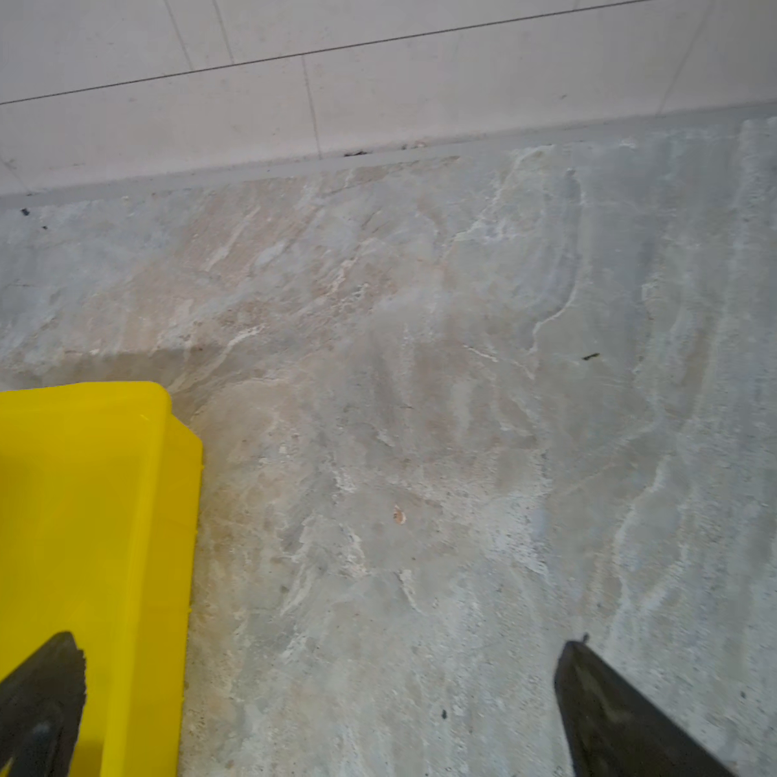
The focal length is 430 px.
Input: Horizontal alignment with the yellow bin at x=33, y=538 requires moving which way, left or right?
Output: Relative to my fingers, the yellow bin at x=33, y=538 is on my left.
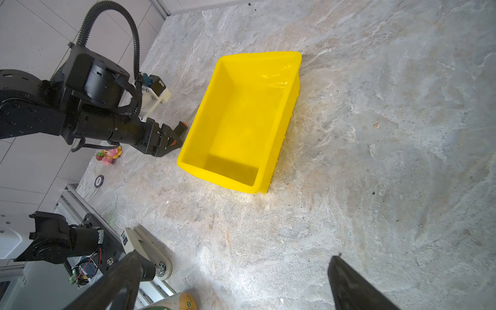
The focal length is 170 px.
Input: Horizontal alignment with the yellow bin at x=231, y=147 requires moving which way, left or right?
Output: Relative to my fingers, the yellow bin at x=231, y=147 is on my left.
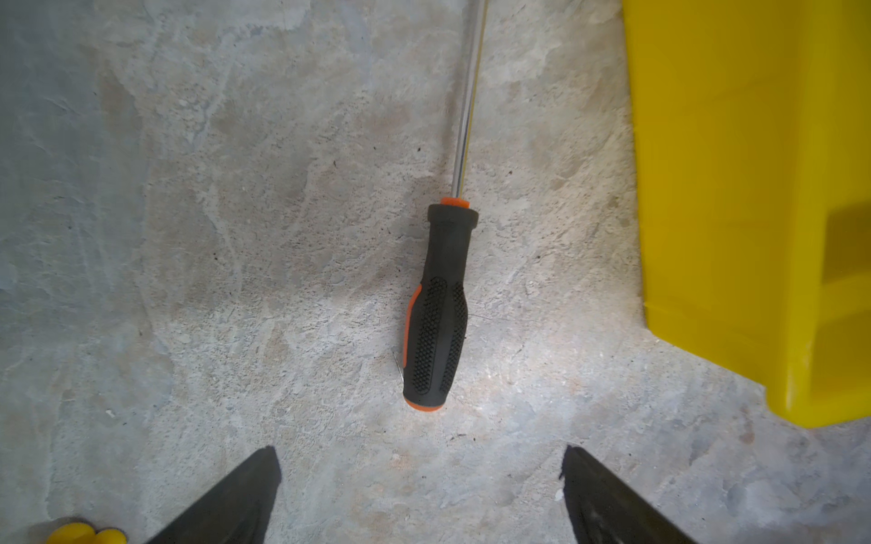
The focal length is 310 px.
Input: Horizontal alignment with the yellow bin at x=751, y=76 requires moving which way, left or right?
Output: Relative to my fingers, the yellow bin at x=751, y=76 is on my right.
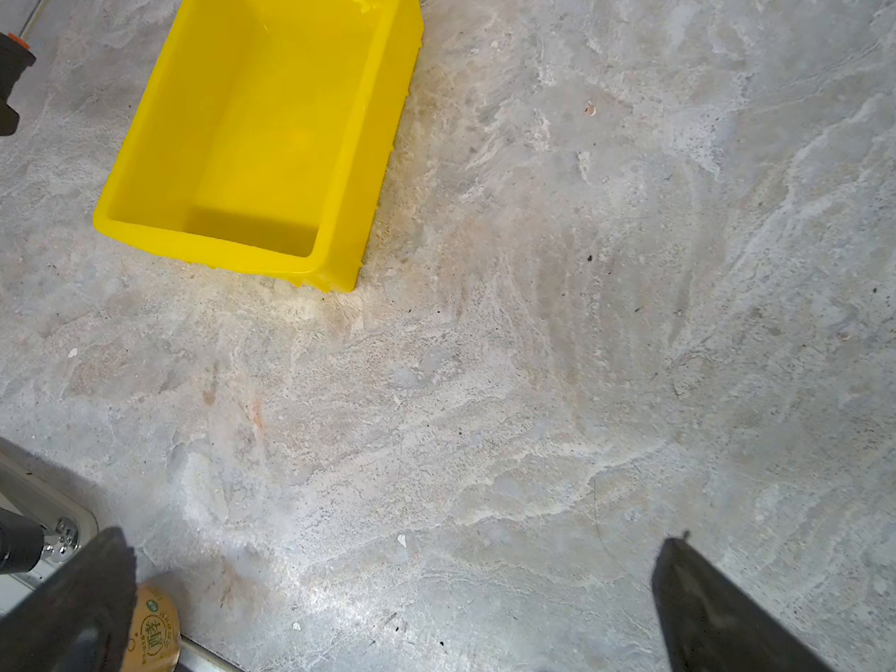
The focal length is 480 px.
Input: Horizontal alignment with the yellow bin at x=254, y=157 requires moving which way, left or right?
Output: Relative to my fingers, the yellow bin at x=254, y=157 is on my left.
